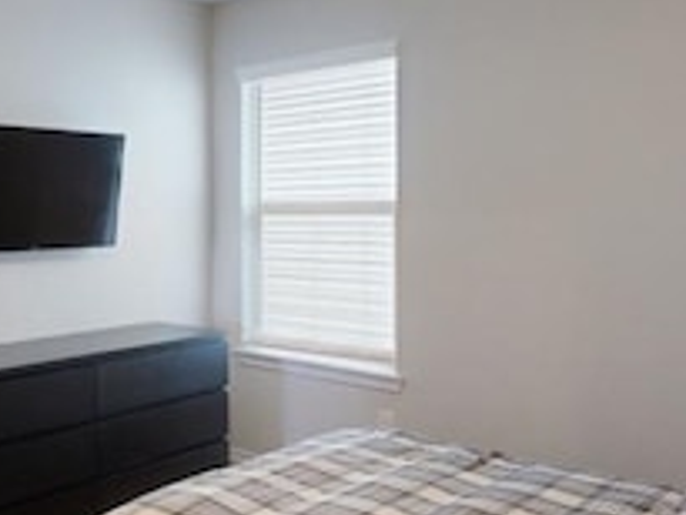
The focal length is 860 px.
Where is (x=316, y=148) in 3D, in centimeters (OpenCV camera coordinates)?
(-17, -55, 432)

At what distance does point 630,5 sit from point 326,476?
2.11 meters

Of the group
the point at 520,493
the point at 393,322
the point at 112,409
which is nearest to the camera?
the point at 520,493

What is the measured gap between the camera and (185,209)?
14.6 ft

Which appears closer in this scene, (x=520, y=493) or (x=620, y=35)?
(x=520, y=493)

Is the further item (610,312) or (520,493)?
(610,312)

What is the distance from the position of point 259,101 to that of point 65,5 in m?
1.18

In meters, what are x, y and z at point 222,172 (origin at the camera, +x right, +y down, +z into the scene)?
(-0.68, -0.46, 4.55)

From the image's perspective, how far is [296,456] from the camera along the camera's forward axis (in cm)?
265

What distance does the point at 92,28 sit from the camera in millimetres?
3825

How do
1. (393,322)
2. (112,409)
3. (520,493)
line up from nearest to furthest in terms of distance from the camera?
(520,493), (112,409), (393,322)

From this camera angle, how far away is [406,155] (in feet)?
13.0

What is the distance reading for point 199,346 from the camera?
3.80 m

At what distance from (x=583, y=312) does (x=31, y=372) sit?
2.12 meters

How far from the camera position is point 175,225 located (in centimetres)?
438

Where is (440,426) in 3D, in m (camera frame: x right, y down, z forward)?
(0.37, 0.72, 3.92)

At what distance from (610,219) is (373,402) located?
1314 mm

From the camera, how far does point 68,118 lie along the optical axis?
3.73 meters

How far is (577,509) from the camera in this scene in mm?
2414

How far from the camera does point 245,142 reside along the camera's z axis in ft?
14.7

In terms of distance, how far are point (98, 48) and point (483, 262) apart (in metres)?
1.98

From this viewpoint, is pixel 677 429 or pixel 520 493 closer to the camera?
pixel 520 493

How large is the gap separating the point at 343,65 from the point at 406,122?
458mm
